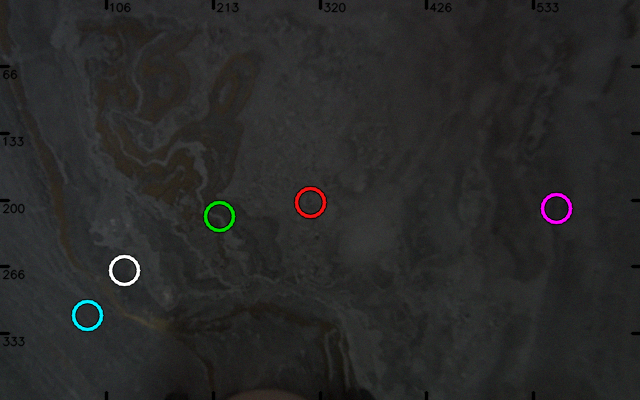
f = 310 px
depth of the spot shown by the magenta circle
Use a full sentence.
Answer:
The distance from the camera to the spot shown by the magenta circle is 105 millimetres.
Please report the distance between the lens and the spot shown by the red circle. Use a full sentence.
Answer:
The distance between the lens and the spot shown by the red circle is 91 millimetres.
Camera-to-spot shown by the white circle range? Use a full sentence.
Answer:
From where the picture was taken, the spot shown by the white circle is about 80 millimetres away.
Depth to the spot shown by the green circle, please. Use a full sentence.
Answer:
The spot shown by the green circle is at a depth of 85 millimetres.
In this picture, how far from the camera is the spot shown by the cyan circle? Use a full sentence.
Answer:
Looking through the camera, the spot shown by the cyan circle is about 79 millimetres away.
